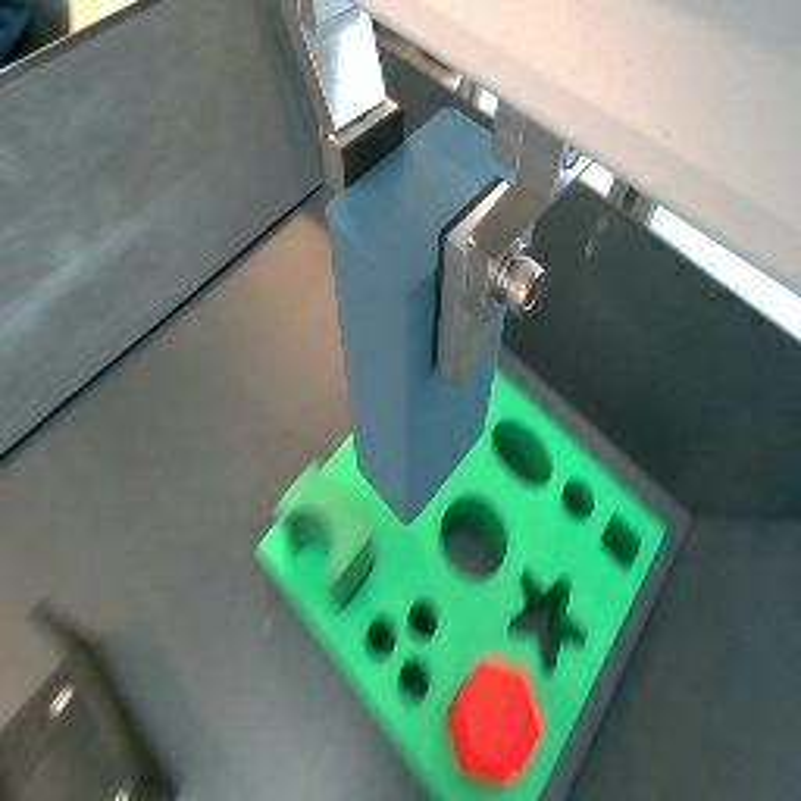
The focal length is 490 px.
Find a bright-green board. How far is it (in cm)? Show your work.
Pixel: (555, 517)
Edges: (350, 685), (620, 487)
Span in pixels = √((620 - 350)² + (685 - 487)²) = 335 px
Real span ≈ 24.4 cm
Distance = focal length · real span / span in pixels = 490 · 24.4 / 335 = 35.7 cm
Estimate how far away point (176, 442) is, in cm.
46.2
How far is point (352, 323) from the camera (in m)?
0.143
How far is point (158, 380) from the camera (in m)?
0.489
